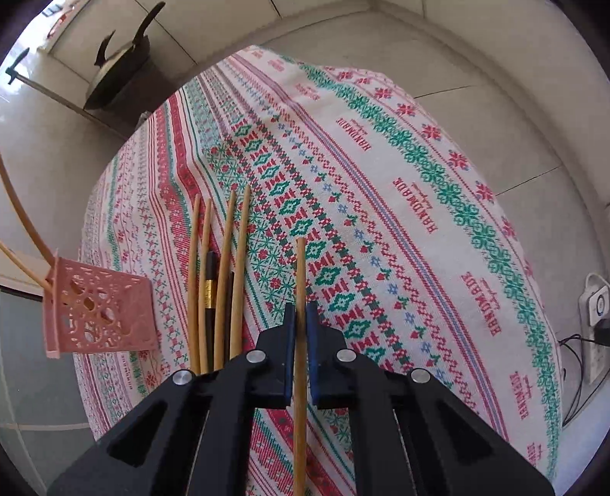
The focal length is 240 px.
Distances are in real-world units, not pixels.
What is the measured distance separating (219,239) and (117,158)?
0.336 m

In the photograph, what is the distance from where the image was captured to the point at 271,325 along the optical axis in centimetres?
13.9

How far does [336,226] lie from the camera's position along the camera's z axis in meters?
0.142

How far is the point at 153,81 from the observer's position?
534 mm

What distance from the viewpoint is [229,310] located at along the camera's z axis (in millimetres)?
151

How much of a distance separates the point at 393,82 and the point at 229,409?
0.248 metres

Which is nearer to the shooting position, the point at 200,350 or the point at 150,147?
the point at 200,350

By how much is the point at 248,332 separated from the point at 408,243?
112 mm

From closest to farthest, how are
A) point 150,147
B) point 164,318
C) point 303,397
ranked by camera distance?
1. point 303,397
2. point 164,318
3. point 150,147

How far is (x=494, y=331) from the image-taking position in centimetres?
9.2

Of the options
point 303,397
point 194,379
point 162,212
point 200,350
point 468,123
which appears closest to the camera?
point 194,379

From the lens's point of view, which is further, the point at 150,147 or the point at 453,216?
the point at 150,147

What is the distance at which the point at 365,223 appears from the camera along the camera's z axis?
5.39 inches

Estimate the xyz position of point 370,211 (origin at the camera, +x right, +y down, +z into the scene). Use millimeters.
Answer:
(39, -22, 138)

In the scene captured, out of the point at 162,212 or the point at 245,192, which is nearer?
the point at 245,192

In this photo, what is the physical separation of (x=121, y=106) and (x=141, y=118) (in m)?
0.243

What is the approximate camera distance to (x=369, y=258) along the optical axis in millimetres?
131

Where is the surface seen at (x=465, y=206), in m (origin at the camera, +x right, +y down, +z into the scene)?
(0.097, -0.025, 0.118)

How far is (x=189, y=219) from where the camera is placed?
7.42 inches

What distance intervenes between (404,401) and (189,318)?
6.01 inches

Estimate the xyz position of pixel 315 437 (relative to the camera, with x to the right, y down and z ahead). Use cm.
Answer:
(0.7, 11.6, 11.1)

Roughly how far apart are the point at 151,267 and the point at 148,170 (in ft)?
0.415

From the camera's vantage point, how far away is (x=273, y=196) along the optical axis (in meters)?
0.164
